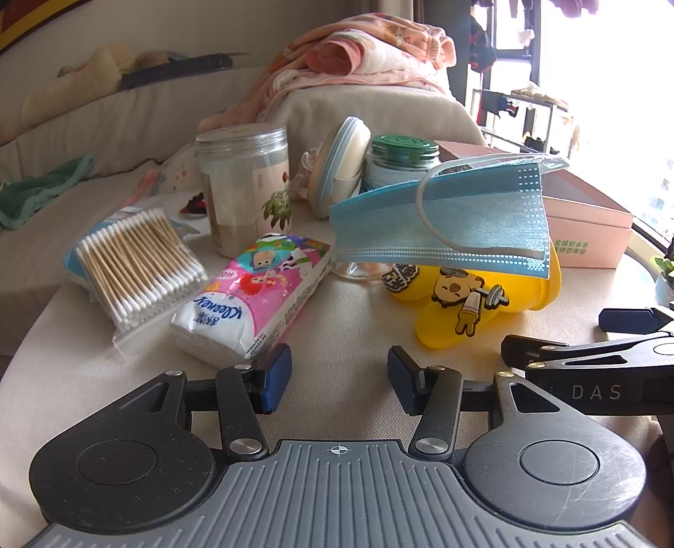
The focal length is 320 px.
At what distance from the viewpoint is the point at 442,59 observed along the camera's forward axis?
1.481 ft

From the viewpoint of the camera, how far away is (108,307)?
163 millimetres

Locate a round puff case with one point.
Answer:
(341,165)

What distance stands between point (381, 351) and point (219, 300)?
96mm

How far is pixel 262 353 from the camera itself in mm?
158

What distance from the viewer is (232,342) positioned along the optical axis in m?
0.146

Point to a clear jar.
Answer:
[247, 189]

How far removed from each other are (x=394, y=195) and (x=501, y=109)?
253.1 centimetres

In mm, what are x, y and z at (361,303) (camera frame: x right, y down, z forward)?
(16, 17, 210)

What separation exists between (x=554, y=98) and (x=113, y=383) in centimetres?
227.9

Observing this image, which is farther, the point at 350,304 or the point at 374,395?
the point at 350,304

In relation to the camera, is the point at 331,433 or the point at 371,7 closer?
the point at 331,433

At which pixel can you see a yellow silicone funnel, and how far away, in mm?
(476,295), 164 mm

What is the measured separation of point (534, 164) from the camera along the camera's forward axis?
8.9 centimetres

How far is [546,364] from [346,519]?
10.9cm

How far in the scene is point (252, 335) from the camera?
6.02 inches

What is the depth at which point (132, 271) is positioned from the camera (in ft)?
0.592

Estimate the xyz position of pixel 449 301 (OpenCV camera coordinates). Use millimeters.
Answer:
(64, 13, 171)

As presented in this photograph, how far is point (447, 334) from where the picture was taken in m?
0.167

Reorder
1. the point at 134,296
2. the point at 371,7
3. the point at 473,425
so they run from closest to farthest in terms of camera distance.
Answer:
the point at 473,425
the point at 134,296
the point at 371,7

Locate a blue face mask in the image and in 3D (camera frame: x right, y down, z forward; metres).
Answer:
(447, 219), at (0.043, -0.023, 0.117)

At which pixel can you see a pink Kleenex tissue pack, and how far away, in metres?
[257,295], 0.172 metres
